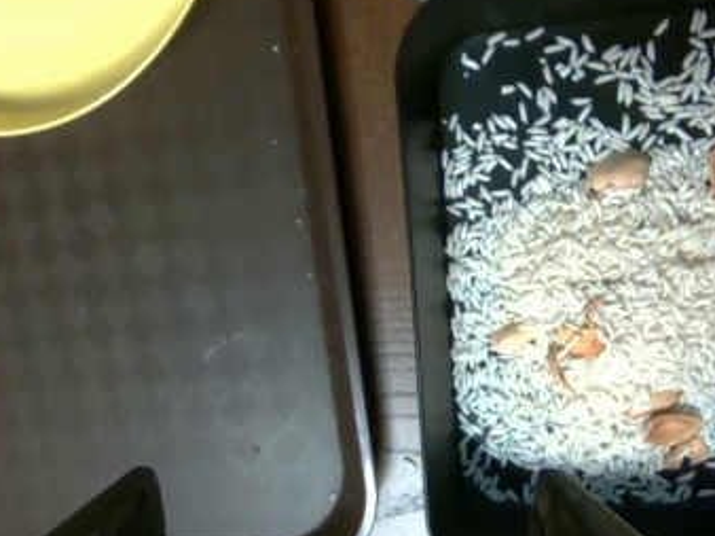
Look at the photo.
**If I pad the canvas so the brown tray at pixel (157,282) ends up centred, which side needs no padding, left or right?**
Right.

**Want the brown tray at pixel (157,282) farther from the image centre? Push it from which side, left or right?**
Right.

